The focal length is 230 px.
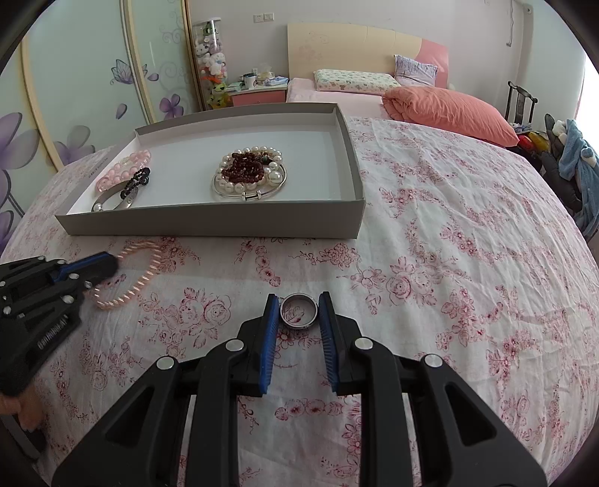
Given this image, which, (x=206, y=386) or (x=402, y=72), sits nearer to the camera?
(x=206, y=386)

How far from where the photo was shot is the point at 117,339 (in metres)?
0.110

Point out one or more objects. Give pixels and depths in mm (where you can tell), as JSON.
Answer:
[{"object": "floral bedspread", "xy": [431, 240], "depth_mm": 155}, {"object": "silver ring", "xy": [298, 305]}]

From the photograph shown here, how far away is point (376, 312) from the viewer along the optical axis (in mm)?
124

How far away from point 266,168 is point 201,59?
203.5cm

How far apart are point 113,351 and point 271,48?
7.322 feet

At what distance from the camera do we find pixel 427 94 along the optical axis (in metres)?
0.806

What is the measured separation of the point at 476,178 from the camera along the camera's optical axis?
0.212 m

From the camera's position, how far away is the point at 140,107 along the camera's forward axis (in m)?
1.041

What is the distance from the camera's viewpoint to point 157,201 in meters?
0.195

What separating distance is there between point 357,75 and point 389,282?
189.8cm

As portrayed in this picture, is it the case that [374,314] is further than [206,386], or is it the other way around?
[374,314]

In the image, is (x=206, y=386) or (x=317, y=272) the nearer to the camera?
(x=206, y=386)

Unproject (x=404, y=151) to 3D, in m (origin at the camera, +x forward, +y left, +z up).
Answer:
(0.244, -0.128, 0.112)

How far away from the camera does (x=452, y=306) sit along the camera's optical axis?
12.1 centimetres

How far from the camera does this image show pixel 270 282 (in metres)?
0.140

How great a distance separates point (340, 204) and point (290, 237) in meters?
0.046

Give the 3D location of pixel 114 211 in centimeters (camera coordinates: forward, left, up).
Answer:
(14.0, 14.7, 2.5)
